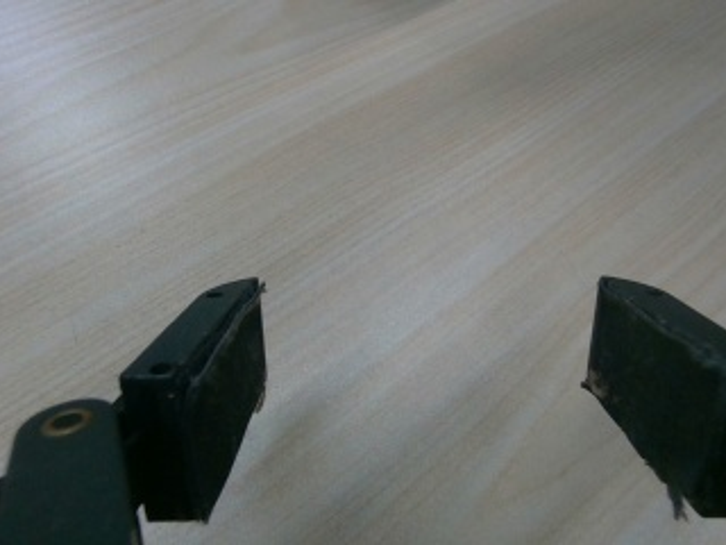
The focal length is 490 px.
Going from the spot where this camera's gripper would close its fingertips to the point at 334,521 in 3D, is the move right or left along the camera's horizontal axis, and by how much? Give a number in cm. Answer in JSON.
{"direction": "left", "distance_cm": 2.2}

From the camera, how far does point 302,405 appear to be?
0.12 m

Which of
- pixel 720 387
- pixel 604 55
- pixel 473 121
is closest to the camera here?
pixel 720 387

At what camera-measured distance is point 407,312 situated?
0.14 meters

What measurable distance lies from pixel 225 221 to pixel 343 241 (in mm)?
37

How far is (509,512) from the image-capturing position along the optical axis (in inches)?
4.30

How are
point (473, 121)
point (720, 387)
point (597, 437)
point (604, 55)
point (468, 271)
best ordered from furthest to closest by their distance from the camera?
point (604, 55) → point (473, 121) → point (468, 271) → point (597, 437) → point (720, 387)

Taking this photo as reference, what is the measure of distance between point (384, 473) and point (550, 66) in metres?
0.17

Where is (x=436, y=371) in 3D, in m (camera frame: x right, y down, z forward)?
(0.019, 0.026, 0.127)

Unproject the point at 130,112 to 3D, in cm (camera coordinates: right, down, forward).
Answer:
(-8.2, -5.6, 17.7)

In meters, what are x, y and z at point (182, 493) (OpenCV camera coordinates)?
(-0.024, 0.030, 0.067)

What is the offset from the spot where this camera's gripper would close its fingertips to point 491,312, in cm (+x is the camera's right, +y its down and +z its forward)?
(2.0, 0.4, 2.3)

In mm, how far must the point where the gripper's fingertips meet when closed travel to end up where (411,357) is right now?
22

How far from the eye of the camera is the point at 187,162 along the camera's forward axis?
6.49 inches

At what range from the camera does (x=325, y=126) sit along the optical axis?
0.17m

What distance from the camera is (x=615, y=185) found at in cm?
16.0

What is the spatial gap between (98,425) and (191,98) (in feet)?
0.48

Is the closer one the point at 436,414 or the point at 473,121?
the point at 436,414

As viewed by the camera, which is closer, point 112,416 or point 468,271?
point 112,416

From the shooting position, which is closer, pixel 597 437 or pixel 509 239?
pixel 597 437

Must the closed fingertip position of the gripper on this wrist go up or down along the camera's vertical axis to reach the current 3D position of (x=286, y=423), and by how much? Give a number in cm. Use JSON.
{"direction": "down", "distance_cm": 2.9}

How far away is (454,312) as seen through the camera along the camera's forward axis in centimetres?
13.6

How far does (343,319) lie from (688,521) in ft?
0.31

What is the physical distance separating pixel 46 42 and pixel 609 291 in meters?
0.22

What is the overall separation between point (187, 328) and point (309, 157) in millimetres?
101

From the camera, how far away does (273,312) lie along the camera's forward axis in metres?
0.14

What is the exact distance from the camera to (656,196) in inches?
6.23
